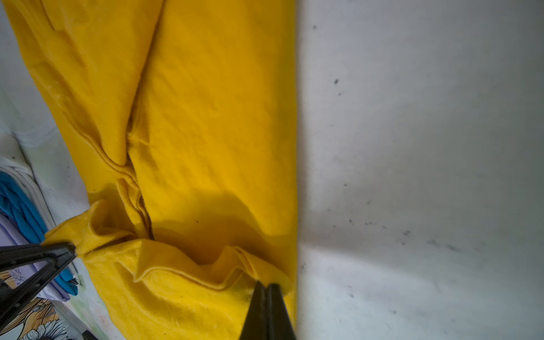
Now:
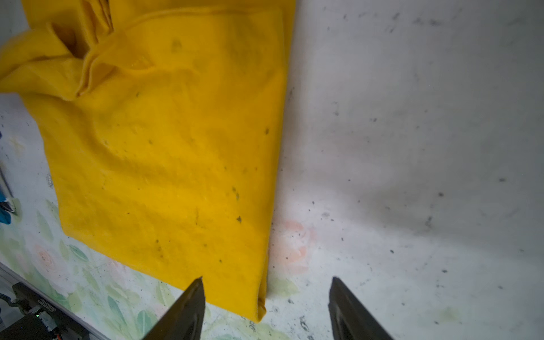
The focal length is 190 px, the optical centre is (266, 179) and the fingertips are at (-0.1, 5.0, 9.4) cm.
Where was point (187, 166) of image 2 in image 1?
[214, 317]
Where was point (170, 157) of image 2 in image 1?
[200, 305]
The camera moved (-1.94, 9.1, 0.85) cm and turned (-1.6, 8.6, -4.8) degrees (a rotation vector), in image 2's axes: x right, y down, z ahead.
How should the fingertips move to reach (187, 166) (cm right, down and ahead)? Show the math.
In image 1: (214, 317)
Lens distortion: small, but non-square pixels can throw off triangulation
Depth ≈ 12.7 cm
Right of the camera = (x - centre x) * depth / focal length = (187 - 266) * 12.7 / 190 = -5.3 cm
Down from the camera = (y - centre y) * depth / focal length = (166 - 179) * 12.7 / 190 = -0.9 cm
From the fingertips = (right, down, depth) - fingertips = (-5.3, -0.9, 12.7) - (-0.1, 5.0, 9.4) = (-5.2, -5.9, 3.3) cm
Between the fingers? no
